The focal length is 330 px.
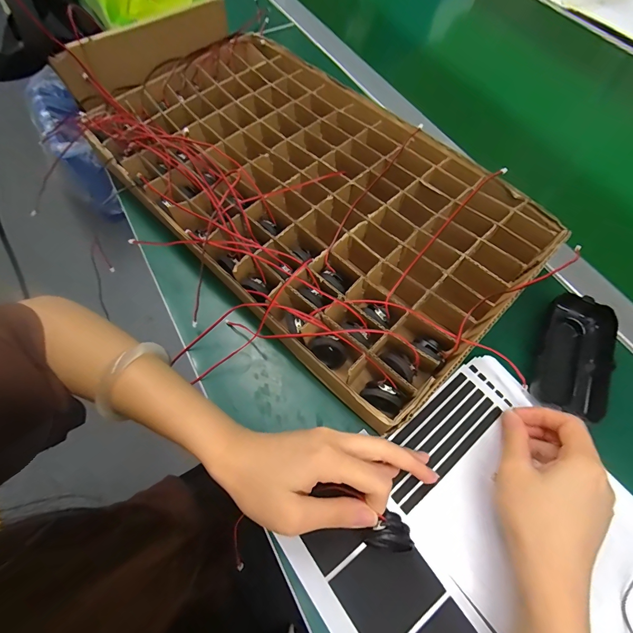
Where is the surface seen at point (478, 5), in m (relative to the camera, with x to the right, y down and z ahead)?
(0.418, -0.805, 0.862)

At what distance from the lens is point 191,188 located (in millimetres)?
345

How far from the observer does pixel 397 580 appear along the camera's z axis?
0.735 feet

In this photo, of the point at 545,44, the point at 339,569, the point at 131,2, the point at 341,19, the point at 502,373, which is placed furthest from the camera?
the point at 341,19

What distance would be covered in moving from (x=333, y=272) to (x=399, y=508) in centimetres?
19.2

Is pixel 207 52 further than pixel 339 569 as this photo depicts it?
Yes

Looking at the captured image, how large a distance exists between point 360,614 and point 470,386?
0.586 ft

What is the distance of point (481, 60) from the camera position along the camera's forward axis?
0.944m

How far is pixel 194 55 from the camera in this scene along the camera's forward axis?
386mm

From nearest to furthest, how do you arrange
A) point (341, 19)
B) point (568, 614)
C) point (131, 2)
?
point (568, 614), point (131, 2), point (341, 19)

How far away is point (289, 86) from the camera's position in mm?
394

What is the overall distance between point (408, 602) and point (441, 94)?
1.251 metres

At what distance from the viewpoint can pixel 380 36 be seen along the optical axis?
95.9 centimetres

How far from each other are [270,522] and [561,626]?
160mm

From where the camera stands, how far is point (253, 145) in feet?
1.212

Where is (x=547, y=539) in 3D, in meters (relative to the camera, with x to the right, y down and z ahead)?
(0.130, 0.125, 0.187)

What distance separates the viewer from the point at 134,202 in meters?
0.378

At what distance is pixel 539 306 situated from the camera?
304mm

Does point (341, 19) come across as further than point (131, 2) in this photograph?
Yes

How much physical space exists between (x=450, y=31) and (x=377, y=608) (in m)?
1.254

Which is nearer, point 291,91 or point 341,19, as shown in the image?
point 291,91

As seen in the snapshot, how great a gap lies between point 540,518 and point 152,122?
47.4cm

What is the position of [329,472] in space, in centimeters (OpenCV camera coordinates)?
(0.8, 9.3, 19.9)
